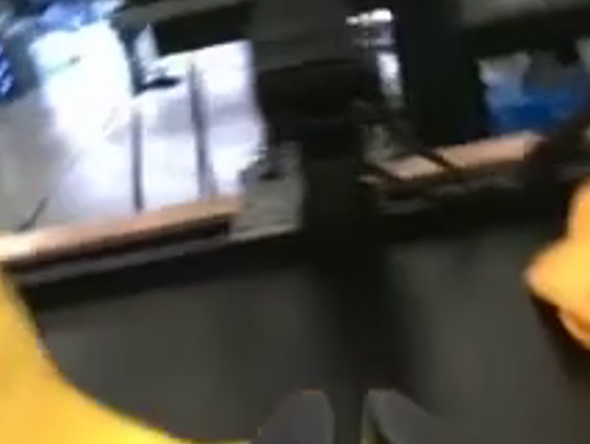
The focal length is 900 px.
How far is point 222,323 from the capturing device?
58.4cm

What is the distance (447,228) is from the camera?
0.649 m

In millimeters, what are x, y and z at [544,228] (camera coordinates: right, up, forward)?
(167, -6, 611)

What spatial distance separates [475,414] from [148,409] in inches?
7.33

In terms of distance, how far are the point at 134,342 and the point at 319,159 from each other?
0.193 metres

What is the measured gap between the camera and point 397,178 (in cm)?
68.2

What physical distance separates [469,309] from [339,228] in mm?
159

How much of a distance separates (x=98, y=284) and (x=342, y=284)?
200 millimetres

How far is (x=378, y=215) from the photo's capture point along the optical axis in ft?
2.212

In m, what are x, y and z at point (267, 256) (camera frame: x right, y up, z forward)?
(-0.021, -0.027, 0.670)

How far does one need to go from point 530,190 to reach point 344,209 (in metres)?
0.136

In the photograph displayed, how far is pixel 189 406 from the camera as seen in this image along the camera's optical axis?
49.6 centimetres

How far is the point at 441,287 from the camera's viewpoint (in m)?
0.565

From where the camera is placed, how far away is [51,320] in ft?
2.157

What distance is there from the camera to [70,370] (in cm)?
57.3

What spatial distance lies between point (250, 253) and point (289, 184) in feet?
0.213

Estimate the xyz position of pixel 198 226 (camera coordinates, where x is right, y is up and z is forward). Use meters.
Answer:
(-0.077, -0.004, 0.705)

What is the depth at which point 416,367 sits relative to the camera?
0.481 m
